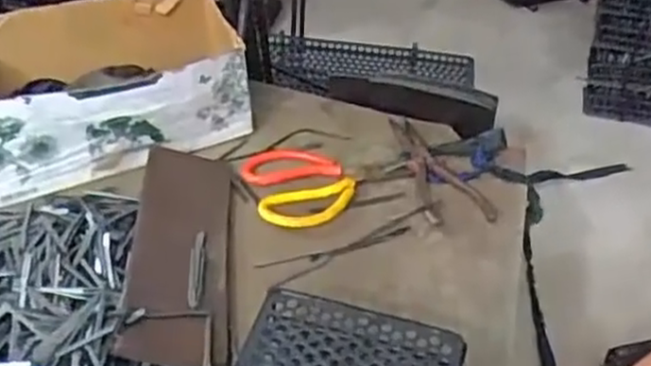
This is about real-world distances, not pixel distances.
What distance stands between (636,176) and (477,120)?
940 mm

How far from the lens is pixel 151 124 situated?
0.75m

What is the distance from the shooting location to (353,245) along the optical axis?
0.69m

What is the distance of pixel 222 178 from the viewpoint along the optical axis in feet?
2.57

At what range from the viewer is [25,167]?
72.6cm

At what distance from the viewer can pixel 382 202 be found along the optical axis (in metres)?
0.74

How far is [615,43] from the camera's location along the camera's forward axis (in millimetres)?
1653

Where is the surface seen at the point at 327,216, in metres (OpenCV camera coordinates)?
(0.003, 0.031, 0.715)

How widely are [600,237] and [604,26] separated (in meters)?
0.49

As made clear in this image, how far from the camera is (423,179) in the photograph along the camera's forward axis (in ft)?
2.50

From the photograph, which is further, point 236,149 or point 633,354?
point 633,354

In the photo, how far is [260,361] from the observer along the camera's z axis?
49.7 centimetres

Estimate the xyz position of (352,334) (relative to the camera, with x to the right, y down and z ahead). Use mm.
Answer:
(20, 105, 518)

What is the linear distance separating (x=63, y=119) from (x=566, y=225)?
1105 millimetres

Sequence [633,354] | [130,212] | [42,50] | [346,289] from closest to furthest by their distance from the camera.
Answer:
[346,289] → [130,212] → [42,50] → [633,354]

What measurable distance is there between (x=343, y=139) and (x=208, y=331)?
29.8 centimetres

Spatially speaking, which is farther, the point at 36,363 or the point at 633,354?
the point at 633,354

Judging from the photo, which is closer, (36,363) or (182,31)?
(36,363)

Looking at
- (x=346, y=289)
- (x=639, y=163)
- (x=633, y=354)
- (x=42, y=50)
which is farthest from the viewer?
(x=639, y=163)

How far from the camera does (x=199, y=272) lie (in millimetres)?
640

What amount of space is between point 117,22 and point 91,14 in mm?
32

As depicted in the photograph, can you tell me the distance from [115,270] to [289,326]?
20.4cm

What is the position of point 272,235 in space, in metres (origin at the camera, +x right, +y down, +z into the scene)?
(-0.049, 0.048, 0.699)
